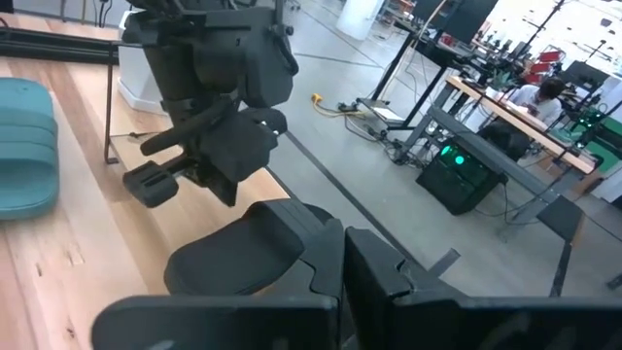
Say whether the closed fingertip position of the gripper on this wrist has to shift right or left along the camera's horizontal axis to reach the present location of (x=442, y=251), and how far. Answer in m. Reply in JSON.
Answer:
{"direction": "right", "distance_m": 0.927}

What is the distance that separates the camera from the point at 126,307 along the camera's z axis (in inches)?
1.38

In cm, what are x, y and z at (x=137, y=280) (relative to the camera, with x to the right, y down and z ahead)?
(-19.8, 11.7, 35.5)

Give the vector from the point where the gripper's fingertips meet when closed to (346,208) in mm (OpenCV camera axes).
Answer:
(228, 195, 2064)

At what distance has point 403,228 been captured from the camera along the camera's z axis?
226.6 centimetres

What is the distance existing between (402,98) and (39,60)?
4.003 m

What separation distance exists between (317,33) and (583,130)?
4010 millimetres

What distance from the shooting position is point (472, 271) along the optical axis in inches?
87.84

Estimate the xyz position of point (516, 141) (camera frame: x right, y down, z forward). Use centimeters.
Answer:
(225.9, -39.7, 344.7)

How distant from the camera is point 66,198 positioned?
39.1 centimetres

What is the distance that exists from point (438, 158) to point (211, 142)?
2774 millimetres

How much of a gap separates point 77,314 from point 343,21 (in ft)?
19.883

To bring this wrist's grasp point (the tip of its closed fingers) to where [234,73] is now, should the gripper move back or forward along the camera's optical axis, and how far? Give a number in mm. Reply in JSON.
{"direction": "forward", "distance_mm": 149}

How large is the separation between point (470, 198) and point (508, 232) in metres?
0.686

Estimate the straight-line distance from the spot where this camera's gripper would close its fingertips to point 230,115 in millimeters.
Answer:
241

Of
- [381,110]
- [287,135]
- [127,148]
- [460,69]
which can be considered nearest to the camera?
[127,148]

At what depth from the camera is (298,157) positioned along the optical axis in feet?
7.956

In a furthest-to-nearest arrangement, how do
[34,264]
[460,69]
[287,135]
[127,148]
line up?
[460,69], [287,135], [127,148], [34,264]

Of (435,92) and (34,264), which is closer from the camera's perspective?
(34,264)

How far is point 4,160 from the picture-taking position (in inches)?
13.50

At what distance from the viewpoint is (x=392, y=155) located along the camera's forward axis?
3.107 meters

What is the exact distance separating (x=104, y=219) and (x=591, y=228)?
538.5cm

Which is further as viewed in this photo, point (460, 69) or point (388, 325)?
point (460, 69)

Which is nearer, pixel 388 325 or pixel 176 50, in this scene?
pixel 388 325

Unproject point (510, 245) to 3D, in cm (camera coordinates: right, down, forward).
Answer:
(176.4, 60.3, 277.0)

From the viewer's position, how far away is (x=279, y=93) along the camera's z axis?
284mm

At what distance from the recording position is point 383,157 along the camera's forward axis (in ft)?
9.927
